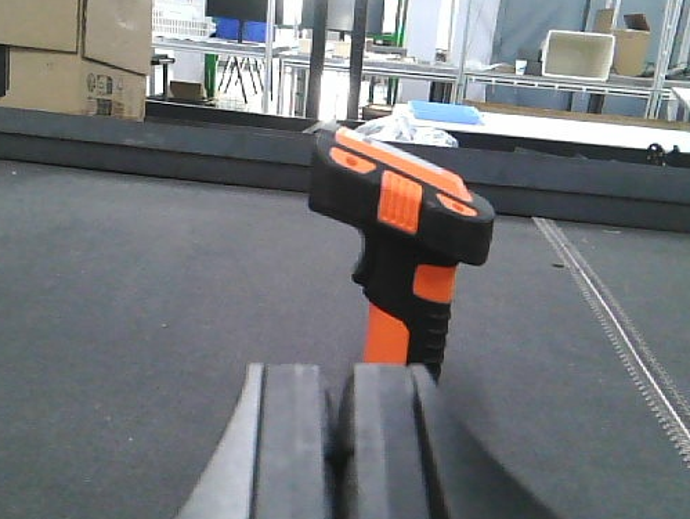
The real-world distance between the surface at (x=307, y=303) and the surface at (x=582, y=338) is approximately 0.238 metres.
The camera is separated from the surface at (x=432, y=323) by 0.369 metres.
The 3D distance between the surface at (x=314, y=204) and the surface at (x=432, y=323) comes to 0.091 metres.
